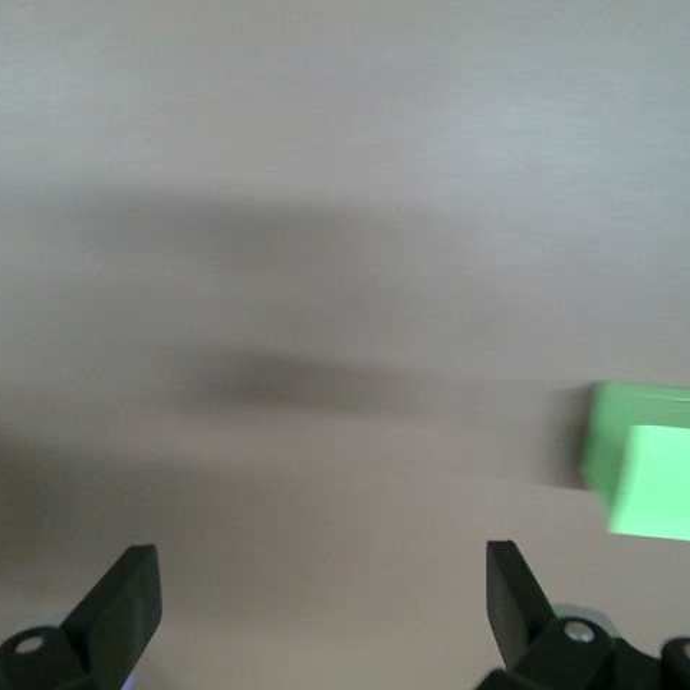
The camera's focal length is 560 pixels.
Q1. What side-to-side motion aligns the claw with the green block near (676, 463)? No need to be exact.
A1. right 16 centimeters

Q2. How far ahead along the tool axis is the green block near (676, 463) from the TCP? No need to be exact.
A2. roughly 10 centimeters

